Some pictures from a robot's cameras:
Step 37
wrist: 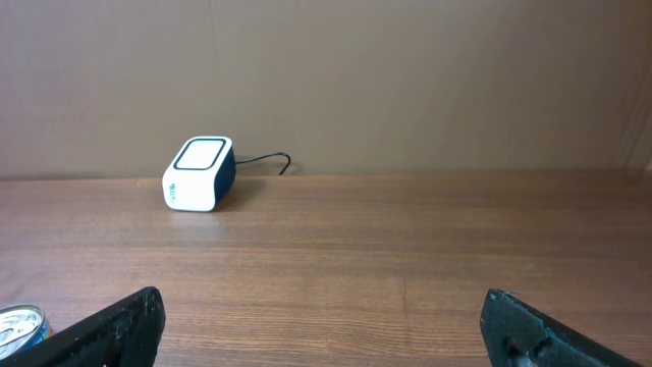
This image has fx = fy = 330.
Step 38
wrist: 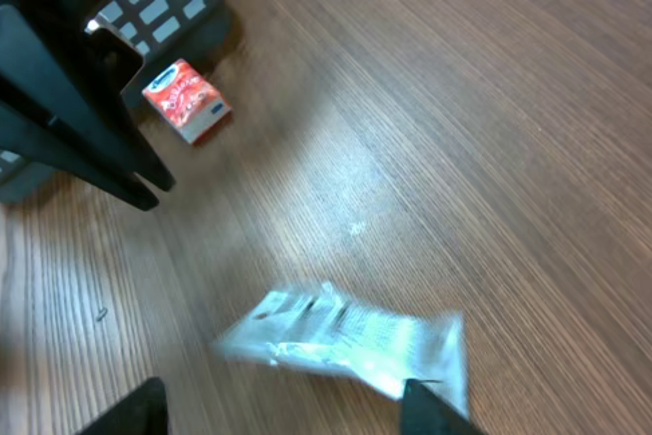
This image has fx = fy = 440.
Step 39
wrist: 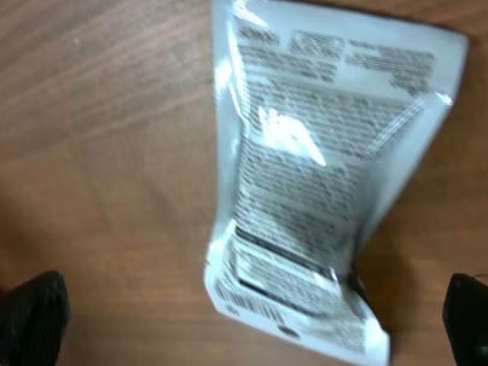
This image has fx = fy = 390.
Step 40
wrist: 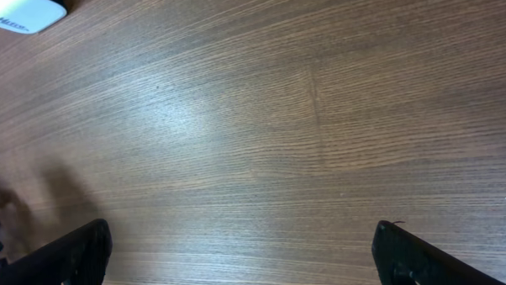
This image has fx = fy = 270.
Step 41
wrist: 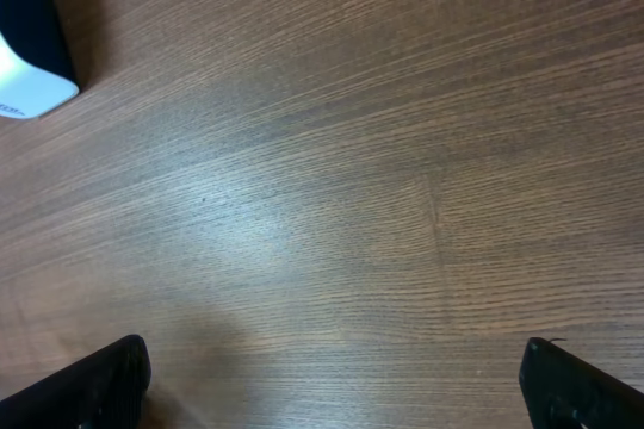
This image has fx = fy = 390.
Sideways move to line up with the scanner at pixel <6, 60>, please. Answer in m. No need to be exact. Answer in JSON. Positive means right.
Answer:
{"right_m": -0.24}
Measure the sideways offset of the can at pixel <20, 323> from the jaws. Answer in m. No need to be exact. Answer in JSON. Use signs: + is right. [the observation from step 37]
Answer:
{"right_m": -0.27}
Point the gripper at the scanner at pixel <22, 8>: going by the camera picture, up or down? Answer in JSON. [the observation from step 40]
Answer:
{"answer": "up"}
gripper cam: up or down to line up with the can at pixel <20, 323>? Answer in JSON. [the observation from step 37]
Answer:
{"answer": "down"}
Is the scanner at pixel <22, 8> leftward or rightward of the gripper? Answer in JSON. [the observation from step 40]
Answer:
{"answer": "left"}
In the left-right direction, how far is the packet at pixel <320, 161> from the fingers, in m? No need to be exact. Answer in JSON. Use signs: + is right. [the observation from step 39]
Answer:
{"right_m": 0.02}
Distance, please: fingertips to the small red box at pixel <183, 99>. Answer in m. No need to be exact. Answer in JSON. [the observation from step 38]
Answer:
{"answer_m": 0.35}
